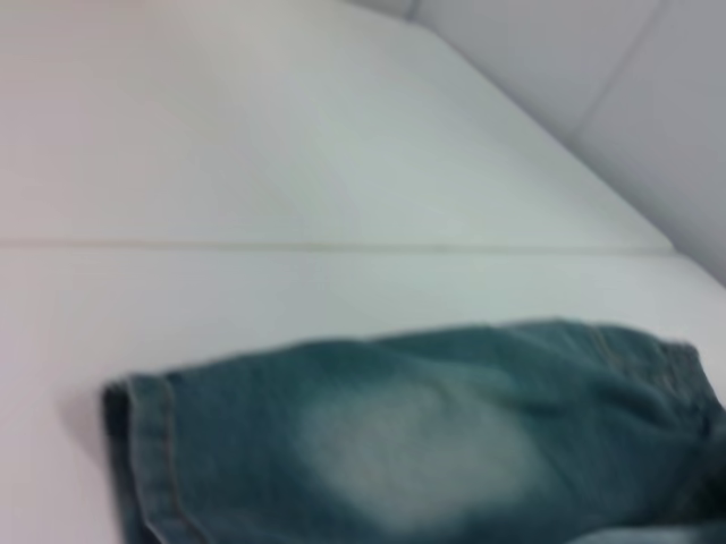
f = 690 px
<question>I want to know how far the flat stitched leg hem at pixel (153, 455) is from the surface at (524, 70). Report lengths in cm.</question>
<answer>95.3</answer>
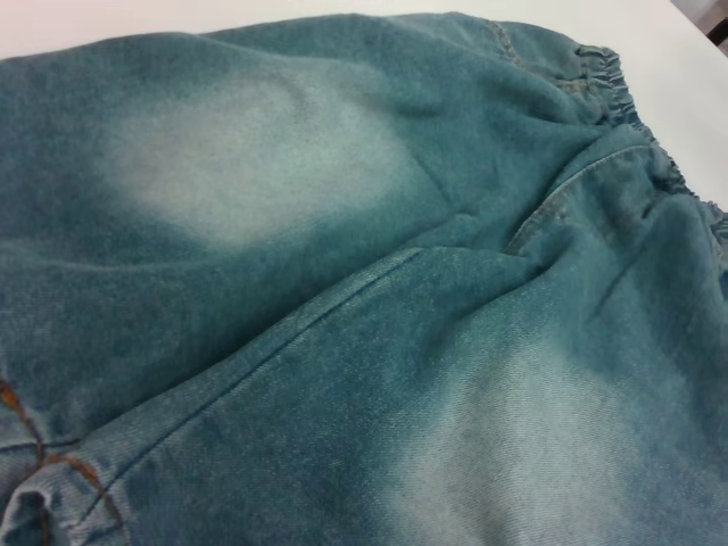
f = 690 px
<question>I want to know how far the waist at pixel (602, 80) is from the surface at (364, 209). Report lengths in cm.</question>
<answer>26.6</answer>
